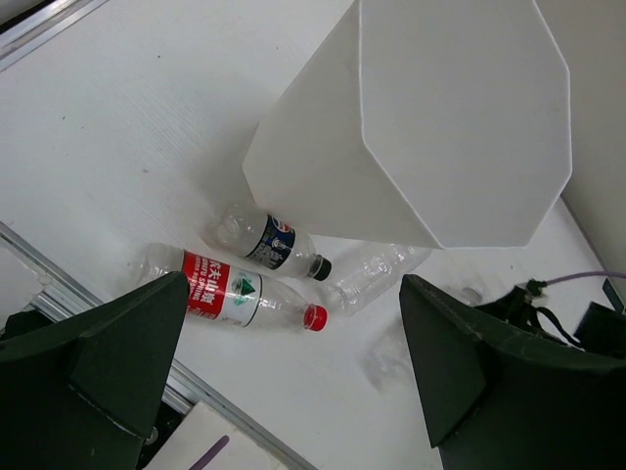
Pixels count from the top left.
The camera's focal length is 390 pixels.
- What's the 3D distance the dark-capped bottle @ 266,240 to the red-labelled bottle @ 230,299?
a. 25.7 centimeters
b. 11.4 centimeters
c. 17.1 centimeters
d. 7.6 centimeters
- d
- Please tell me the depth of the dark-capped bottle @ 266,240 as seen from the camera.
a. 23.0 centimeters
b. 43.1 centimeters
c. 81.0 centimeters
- b
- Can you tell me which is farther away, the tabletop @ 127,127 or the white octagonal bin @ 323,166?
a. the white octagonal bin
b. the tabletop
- b
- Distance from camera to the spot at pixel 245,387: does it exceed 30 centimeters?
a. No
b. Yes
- b
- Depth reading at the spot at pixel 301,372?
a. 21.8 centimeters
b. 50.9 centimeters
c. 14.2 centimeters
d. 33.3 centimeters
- b
